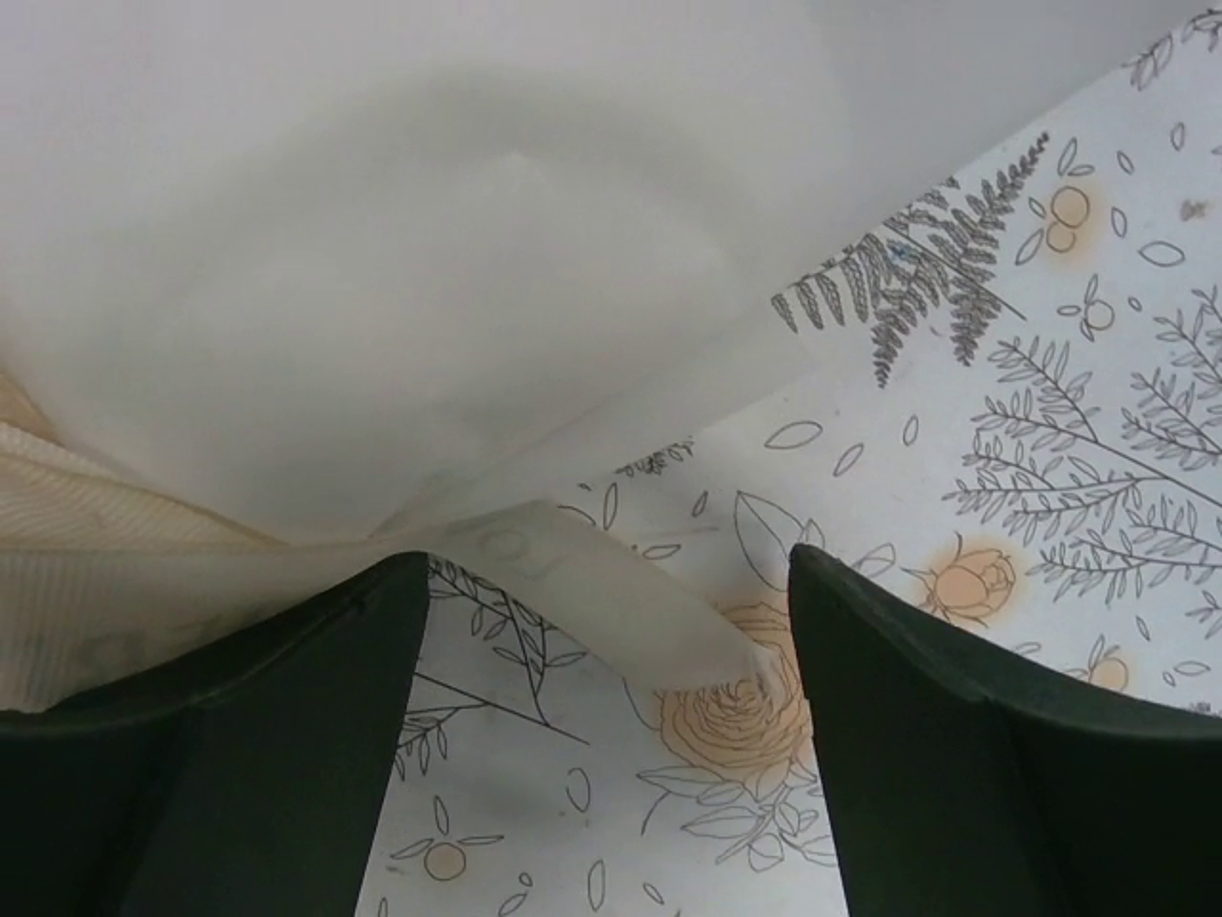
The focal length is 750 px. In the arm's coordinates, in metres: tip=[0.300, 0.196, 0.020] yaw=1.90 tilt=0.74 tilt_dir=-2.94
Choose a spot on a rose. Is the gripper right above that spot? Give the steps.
Rose: pixel (745, 730)
Going straight down, the gripper lands at: (601, 555)
Offset right in the image ≈ 0.032 m
Offset up in the image ≈ -0.043 m
Image right, in the arm's axes = (cos(yaw), sin(yaw)) = (cos(1.90), sin(1.90)) = (-0.323, 0.946)
Image up, in the arm's axes = (-sin(yaw), cos(yaw)) = (-0.946, -0.323)
Move = offset right · image right + offset up · image up = 0.032 · (-0.323, 0.946) + (-0.043) · (-0.946, -0.323) = (0.030, 0.044) m
Goal = tip + move = (0.300, 0.196) + (0.030, 0.044) = (0.330, 0.240) m
Length of the move = √(0.030² + 0.044²) = 0.053 m
Lined up (within 0.02 m)? 0.053 ≥ 0.02, so no
